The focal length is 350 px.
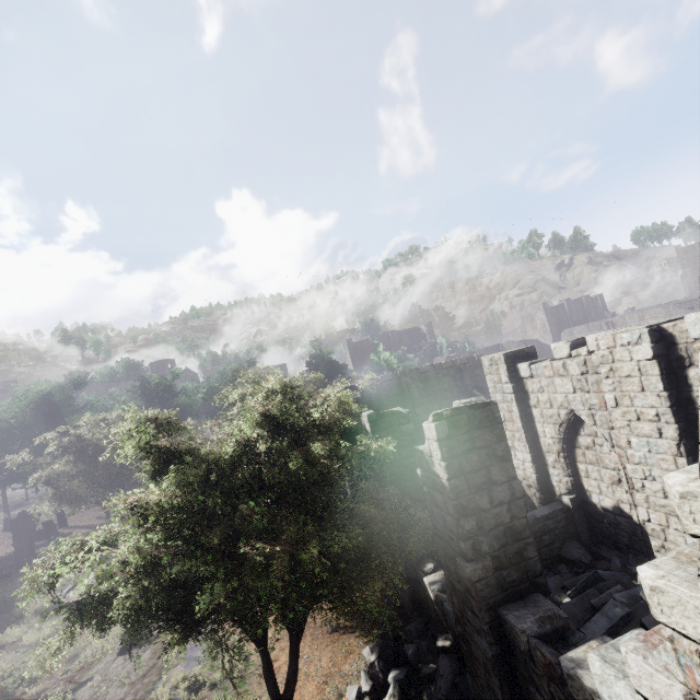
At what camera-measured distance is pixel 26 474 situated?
98.9ft

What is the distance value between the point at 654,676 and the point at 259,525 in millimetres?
4671

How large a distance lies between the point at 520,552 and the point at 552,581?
4843 mm

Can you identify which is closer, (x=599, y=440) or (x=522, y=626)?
(x=522, y=626)

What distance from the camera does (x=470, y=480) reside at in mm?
5945

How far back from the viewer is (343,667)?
9055mm

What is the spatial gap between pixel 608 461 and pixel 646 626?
395 cm

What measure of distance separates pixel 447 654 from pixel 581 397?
699cm

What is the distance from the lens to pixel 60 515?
102 ft

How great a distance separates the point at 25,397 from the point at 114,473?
16893mm

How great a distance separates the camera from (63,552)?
680 centimetres

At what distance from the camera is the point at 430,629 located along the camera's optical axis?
923 cm

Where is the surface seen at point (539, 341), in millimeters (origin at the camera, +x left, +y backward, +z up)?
(-30329, -55938, 1311)

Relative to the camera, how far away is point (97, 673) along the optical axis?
36.5 ft

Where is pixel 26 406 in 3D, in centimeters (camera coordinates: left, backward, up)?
(2868, -3106, -500)

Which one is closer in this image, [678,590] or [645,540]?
[678,590]

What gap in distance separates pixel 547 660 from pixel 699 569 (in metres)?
3.29

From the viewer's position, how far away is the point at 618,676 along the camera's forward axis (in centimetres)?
363

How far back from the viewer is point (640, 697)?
340cm

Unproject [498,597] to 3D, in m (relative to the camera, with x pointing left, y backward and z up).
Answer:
(-2.45, -5.78, -4.09)

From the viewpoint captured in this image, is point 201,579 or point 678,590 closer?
point 678,590

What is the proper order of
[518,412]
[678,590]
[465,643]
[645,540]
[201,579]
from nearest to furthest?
1. [678,590]
2. [201,579]
3. [465,643]
4. [645,540]
5. [518,412]

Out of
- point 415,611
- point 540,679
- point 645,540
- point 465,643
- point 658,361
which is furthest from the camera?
point 415,611
